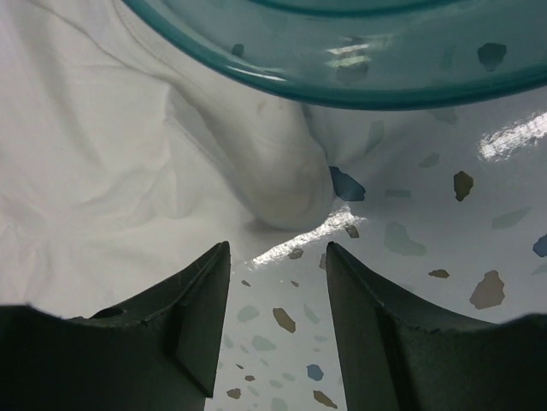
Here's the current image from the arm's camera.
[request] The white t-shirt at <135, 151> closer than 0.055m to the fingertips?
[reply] no
